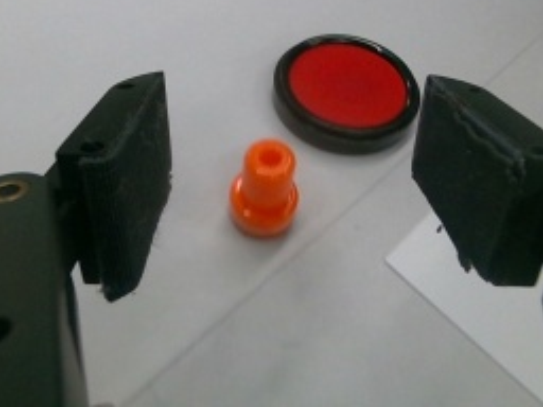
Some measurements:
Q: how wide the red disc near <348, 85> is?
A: About 55 millimeters.
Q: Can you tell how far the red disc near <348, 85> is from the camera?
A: About 214 millimeters.
